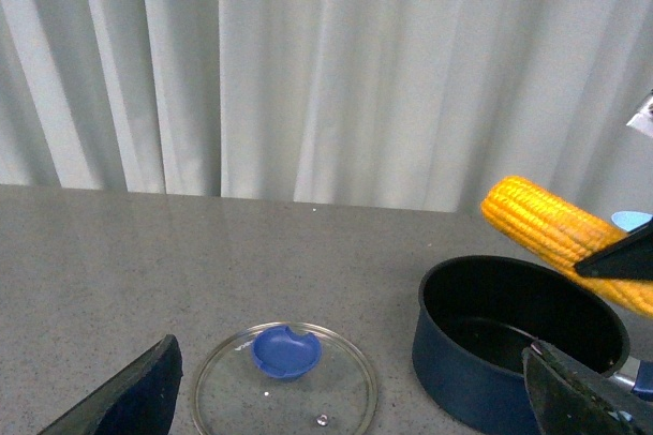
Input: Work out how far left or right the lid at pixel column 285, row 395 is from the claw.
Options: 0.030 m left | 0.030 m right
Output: 0.030 m left
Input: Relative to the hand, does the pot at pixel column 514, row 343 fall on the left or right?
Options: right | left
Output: right
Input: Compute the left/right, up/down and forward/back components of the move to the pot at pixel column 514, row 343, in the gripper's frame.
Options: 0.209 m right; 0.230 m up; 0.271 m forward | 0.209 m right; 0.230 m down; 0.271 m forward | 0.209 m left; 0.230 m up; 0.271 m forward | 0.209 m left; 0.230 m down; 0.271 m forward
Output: 0.209 m right; 0.230 m down; 0.271 m forward
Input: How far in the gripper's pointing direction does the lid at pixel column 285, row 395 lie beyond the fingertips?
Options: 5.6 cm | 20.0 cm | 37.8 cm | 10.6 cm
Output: 20.0 cm
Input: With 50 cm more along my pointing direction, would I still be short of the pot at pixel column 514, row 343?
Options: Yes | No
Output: No
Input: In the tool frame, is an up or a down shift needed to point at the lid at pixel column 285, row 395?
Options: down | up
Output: down
